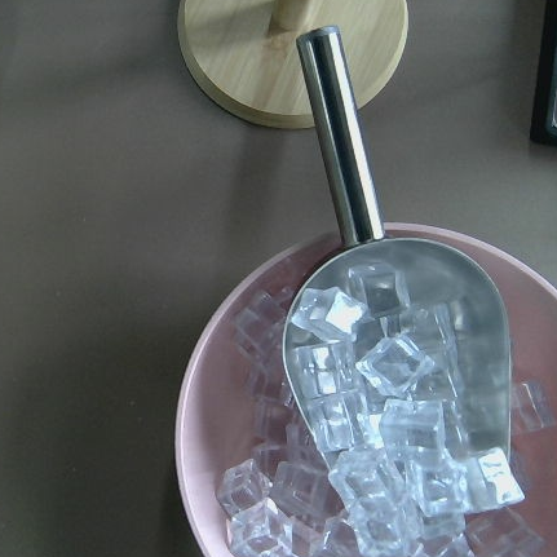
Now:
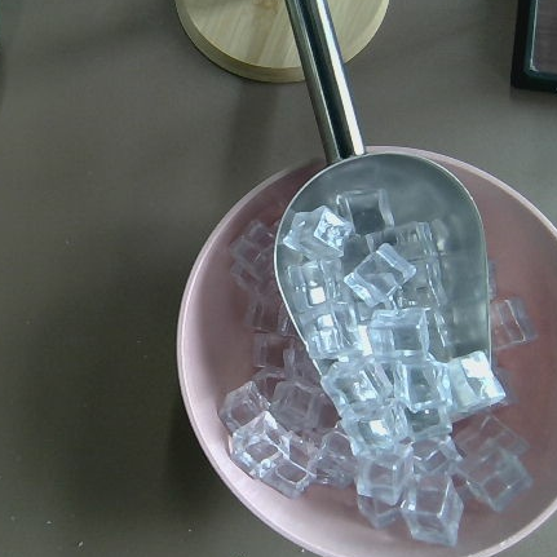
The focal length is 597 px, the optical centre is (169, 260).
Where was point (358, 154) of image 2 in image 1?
[377, 238]
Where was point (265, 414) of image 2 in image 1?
[267, 501]
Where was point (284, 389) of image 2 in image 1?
[287, 470]
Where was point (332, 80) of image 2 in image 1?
[350, 156]
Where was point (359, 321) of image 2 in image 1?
[371, 410]
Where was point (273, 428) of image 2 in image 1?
[274, 515]
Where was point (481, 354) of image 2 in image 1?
[499, 451]
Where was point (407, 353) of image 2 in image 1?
[422, 450]
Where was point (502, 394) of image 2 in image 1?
[520, 496]
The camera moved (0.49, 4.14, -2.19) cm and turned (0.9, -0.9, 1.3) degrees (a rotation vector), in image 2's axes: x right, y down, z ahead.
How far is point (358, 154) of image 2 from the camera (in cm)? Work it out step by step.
In image 1: (377, 238)
Lens distortion: small
Corrected for the turn = (377, 238) rotated by (-0.9, 0.9, -1.3) degrees = (387, 242)
Disparity in y = 242 - 154 = 88 px
Pixels from centre = 242 - 260 = -18 px
Depth = (focal length × move down - pixels from centre × move ahead) / disparity = (597 × 4.14 - (-18) × (-2.19)) / 88 = (2471.58 - 39.42) / 88 = 2432.16 / 88 = 27.6 cm
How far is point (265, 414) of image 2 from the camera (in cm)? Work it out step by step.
In image 1: (267, 501)
Lens distortion: small
Corrected for the turn = (267, 501) rotated by (-0.9, 0.9, -1.3) degrees = (283, 510)
Disparity in y = 510 - 414 = 96 px
Pixels from centre = 510 - 260 = 250 px
Depth = (focal length × move down - pixels from centre × move ahead) / disparity = (597 × 4.14 - 250 × (-2.19)) / 96 = (2471.58 - (-547.5)) / 96 = 3019.08 / 96 = 31.4 cm
